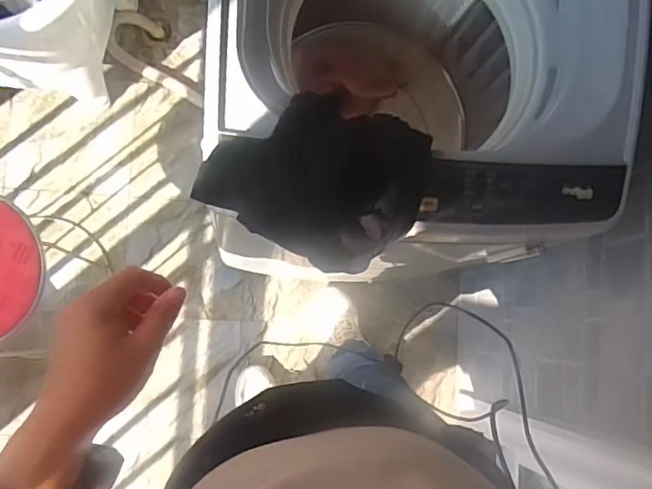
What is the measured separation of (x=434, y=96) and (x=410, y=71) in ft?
0.21

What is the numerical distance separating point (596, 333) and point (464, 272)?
0.56 m

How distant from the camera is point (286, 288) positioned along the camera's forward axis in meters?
1.42

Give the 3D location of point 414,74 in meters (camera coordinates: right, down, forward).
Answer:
(0.165, -0.317, 1.099)

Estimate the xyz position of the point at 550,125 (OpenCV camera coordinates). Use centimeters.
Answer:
(27.5, -14.5, 72.2)

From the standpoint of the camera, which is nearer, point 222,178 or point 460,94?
point 222,178

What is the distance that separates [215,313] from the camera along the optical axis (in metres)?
1.38

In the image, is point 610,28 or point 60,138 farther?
point 60,138

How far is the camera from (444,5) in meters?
0.96

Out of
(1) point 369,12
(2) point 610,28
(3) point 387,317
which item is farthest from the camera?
(3) point 387,317

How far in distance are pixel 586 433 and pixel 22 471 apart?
0.88 meters

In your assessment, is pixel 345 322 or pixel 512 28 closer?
pixel 512 28

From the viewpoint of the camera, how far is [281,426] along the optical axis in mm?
511

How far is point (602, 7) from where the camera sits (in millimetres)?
698

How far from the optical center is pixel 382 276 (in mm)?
1453

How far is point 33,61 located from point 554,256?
101.4 cm

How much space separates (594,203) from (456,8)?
0.44m

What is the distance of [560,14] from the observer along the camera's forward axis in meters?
0.76

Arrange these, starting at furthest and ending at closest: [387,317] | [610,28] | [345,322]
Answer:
1. [387,317]
2. [345,322]
3. [610,28]

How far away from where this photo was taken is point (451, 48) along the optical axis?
40.49 inches

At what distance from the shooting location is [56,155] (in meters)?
1.34

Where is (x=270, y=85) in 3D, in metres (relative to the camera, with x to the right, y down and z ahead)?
(-0.061, -0.174, 0.636)

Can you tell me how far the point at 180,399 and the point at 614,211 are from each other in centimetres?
104.1
